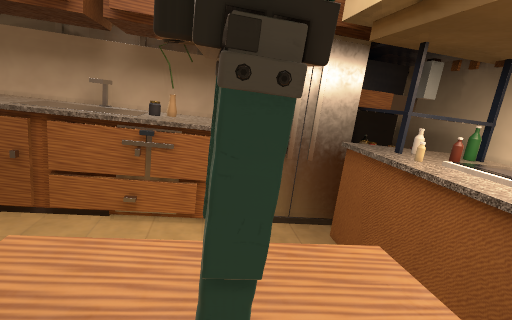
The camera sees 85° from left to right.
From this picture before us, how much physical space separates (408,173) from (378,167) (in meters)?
0.31

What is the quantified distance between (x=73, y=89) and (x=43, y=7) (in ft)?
2.98

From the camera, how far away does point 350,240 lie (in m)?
2.38

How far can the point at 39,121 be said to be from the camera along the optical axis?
229.5 centimetres

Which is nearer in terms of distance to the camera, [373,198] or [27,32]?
[373,198]

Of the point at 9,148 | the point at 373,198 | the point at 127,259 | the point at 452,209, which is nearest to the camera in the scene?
the point at 127,259

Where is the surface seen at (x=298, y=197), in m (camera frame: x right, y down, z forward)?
(0.441, 0.389, 2.887)

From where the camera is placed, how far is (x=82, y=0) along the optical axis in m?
2.23

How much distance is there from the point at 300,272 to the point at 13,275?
57.2 cm

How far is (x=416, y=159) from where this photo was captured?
6.440 ft

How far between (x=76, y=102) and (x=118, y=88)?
46.5 centimetres

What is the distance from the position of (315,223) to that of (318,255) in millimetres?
2331

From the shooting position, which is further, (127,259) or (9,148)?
(9,148)

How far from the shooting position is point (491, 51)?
211.2 centimetres

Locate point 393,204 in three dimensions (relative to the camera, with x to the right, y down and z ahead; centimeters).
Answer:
(93.9, 30.4, 189.9)

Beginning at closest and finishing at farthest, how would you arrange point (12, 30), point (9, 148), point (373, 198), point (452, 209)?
1. point (452, 209)
2. point (373, 198)
3. point (9, 148)
4. point (12, 30)

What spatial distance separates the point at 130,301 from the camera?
494mm

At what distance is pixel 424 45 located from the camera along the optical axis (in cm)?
208.7

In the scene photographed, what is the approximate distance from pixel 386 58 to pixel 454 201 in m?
2.20

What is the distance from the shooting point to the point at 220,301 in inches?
4.70

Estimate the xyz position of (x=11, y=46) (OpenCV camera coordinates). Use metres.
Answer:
(-2.449, -1.137, 2.785)

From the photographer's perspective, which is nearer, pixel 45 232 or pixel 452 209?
pixel 452 209

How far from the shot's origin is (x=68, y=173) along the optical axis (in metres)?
2.43
